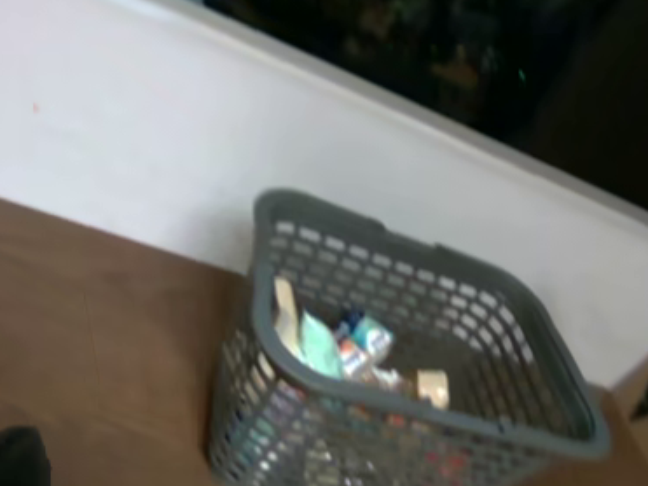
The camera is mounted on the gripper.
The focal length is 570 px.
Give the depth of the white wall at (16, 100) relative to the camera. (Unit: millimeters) 774 mm
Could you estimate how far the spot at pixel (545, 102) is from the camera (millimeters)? 887 mm
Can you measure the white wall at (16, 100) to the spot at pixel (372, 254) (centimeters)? 53.2 cm
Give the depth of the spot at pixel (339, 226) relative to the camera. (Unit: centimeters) 73.7 cm
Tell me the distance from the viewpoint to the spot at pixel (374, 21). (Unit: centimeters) 79.5 cm
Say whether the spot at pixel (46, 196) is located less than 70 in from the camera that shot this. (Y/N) Y
